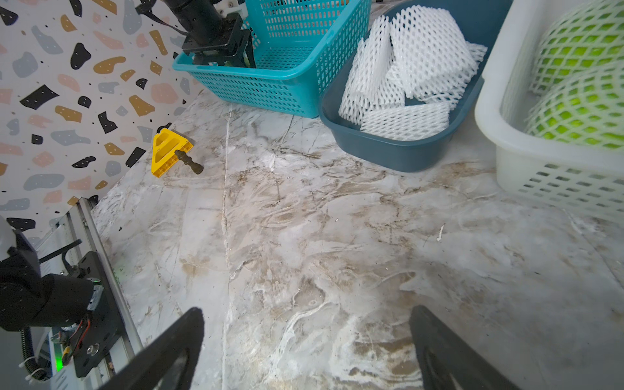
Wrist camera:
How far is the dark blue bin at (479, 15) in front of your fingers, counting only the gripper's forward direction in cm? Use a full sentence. Only counting the approach direction, the dark blue bin at (479, 15) is forward of the fingertip plane by 28.7 centimetres.
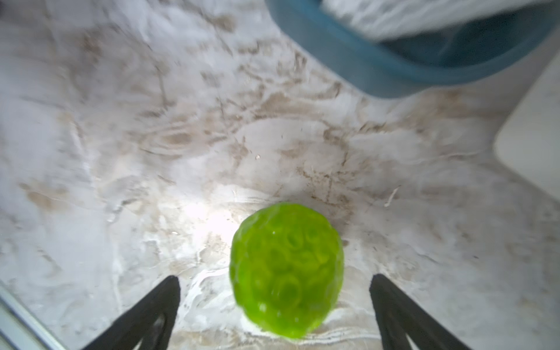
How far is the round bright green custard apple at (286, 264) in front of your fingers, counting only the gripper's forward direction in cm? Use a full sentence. Only counting the approach direction, the round bright green custard apple at (286, 264) is forward of the fingertip plane by 0.7 centimetres.
